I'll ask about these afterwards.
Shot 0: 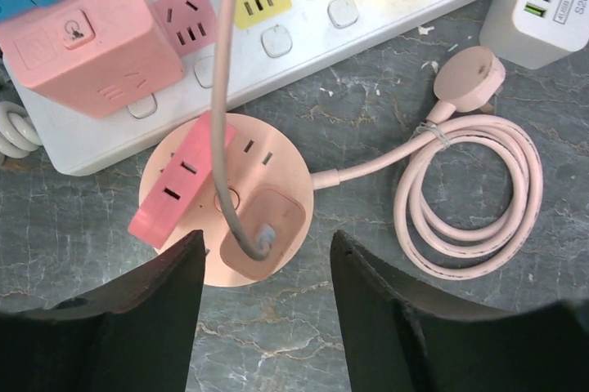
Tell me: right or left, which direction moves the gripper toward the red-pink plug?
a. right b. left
b. left

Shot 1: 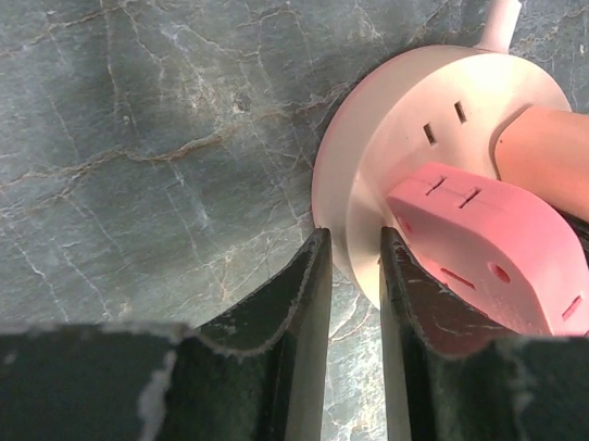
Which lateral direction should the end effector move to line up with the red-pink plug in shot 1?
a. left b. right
b. right

